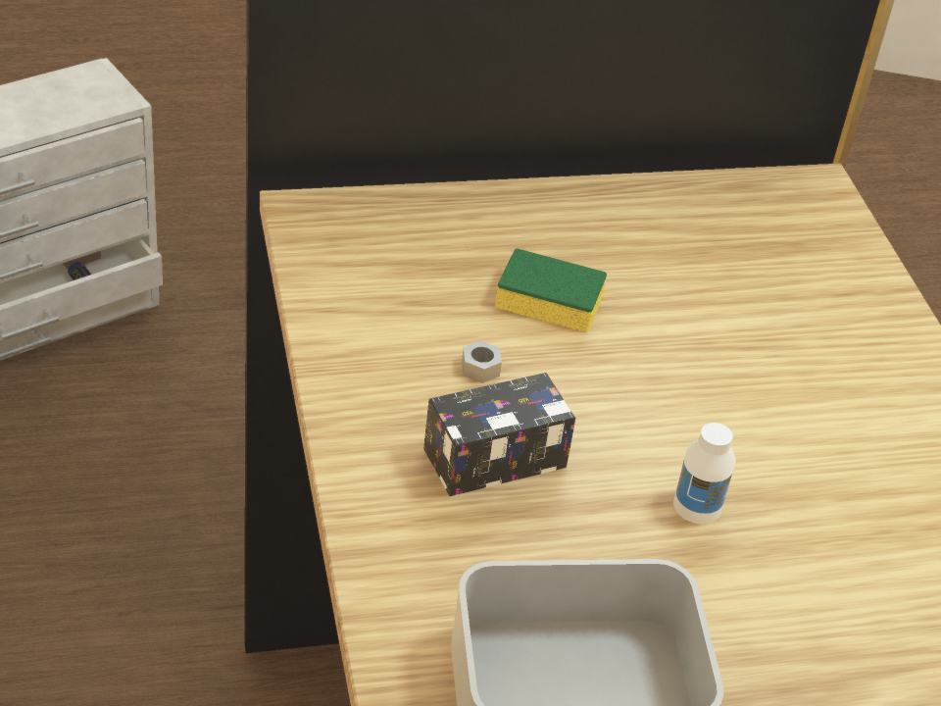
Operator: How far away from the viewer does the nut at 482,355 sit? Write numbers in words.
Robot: one hundred seventy-five centimetres
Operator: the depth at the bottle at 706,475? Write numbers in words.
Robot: one hundred fifty-six centimetres
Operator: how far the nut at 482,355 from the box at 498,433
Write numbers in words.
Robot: nineteen centimetres
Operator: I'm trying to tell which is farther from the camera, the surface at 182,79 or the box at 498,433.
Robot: the surface at 182,79
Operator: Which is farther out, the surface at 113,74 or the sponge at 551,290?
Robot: the surface at 113,74
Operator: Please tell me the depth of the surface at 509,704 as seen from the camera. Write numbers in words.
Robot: one hundred forty-two centimetres
